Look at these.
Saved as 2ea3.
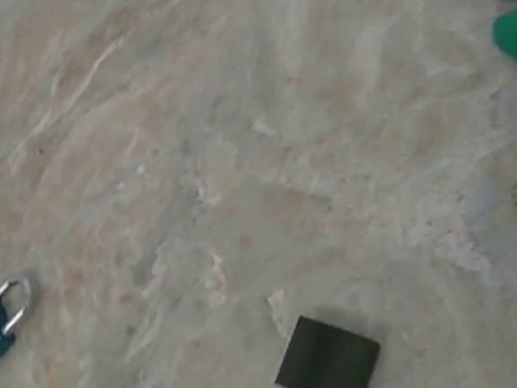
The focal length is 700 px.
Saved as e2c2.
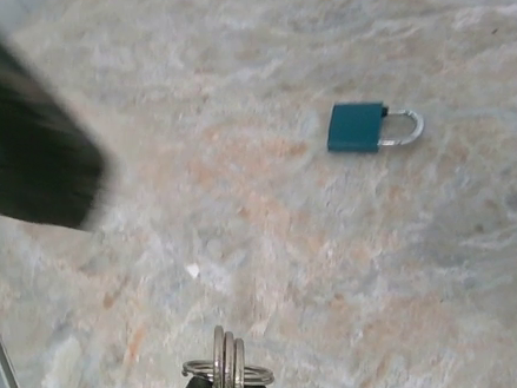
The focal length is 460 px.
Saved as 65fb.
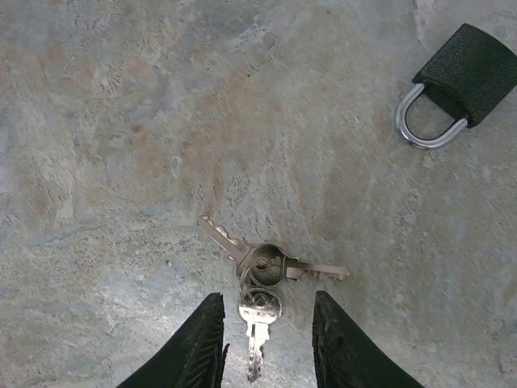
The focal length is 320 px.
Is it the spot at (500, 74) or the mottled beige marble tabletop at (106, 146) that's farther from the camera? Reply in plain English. Probably the mottled beige marble tabletop at (106, 146).
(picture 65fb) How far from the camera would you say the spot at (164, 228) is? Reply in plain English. Estimated at 5.8 inches.
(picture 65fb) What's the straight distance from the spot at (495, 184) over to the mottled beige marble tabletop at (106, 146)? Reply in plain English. Roughly 7.0 inches in a straight line.
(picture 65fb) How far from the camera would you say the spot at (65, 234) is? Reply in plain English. The depth is 6.1 inches.
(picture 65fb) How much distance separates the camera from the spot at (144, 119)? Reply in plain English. Looks like 6.0 inches.
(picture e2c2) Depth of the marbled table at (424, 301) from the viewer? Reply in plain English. 11.0 inches.
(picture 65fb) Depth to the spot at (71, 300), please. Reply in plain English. Depth: 6.0 inches.
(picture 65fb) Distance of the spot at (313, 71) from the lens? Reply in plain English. The camera is 5.6 inches from the spot at (313, 71).
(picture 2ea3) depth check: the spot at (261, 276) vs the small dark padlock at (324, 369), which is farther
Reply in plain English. It would be the spot at (261, 276).
